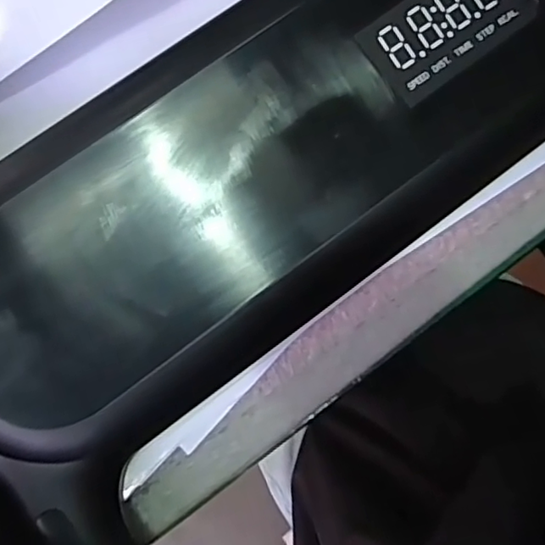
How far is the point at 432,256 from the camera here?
1.118 ft

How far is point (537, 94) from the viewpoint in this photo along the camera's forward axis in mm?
333

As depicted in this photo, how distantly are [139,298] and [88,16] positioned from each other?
0.168 meters

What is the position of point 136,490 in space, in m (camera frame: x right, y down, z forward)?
(-0.072, 0.109, 0.340)

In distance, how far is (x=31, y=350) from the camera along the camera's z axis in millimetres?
297

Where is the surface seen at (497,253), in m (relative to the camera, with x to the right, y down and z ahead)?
(0.129, -0.015, 0.348)

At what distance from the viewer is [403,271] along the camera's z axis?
1.115 feet

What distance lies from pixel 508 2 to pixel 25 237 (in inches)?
11.17

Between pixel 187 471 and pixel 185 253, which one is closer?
pixel 185 253

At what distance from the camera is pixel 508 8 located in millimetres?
304

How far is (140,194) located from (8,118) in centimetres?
9.6

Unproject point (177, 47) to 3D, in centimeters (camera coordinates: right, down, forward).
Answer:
(-5.5, -13.0, 32.0)

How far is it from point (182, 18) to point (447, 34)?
0.150 metres

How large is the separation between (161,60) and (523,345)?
1.180ft

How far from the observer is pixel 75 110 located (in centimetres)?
31.7

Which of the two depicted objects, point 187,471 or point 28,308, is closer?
point 28,308

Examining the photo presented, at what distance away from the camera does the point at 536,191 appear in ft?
1.118

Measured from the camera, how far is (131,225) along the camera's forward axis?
29.9 centimetres

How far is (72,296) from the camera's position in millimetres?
296

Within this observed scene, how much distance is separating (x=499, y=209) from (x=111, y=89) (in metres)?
0.230

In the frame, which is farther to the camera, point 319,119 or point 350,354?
point 350,354
